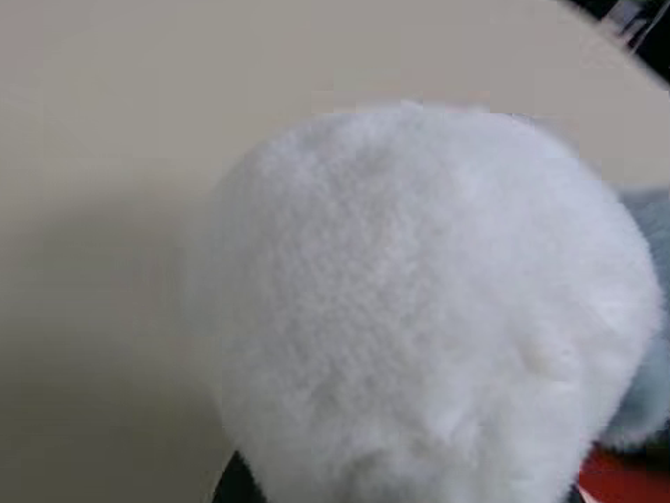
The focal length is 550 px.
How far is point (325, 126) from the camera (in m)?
0.074
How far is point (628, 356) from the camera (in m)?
0.063
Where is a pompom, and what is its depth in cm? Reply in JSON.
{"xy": [425, 341], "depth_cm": 5.7}
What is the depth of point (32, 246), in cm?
15.1
